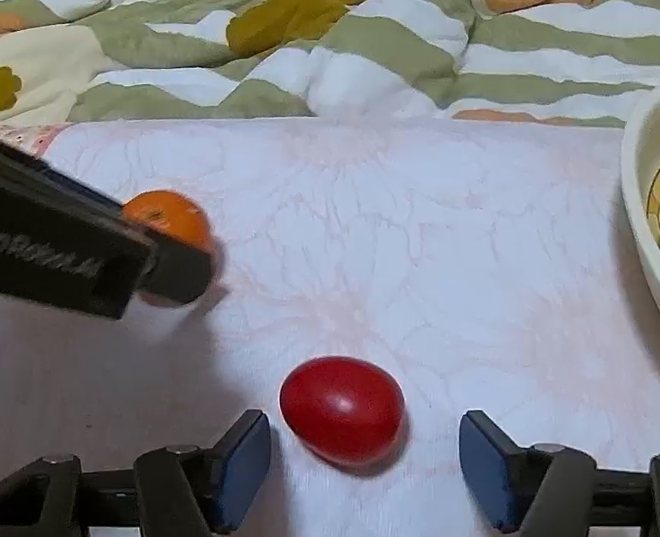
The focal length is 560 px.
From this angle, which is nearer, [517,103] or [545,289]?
[545,289]

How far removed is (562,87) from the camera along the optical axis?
55.7cm

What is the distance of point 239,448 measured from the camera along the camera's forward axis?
0.371 ft

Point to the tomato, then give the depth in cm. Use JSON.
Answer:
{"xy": [342, 412], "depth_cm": 14.8}

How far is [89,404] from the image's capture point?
0.578 ft

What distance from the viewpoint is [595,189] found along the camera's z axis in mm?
219

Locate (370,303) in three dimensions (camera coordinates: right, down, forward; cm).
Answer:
(1.4, 1.2, 19.3)

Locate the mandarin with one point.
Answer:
(167,215)

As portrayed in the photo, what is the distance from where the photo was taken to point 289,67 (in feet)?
1.695

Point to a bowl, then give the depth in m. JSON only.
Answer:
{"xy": [649, 246], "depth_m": 0.158}

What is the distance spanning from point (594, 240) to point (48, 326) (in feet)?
0.694

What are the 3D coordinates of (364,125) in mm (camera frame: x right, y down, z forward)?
(16, -65, 253)

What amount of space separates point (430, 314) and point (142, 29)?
0.608m

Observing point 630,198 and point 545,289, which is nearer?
point 630,198

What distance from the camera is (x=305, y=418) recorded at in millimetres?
151

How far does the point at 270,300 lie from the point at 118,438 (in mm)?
70

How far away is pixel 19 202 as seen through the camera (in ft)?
0.276

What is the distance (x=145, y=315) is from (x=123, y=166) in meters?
0.084

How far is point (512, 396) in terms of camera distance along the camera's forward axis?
16.9 centimetres
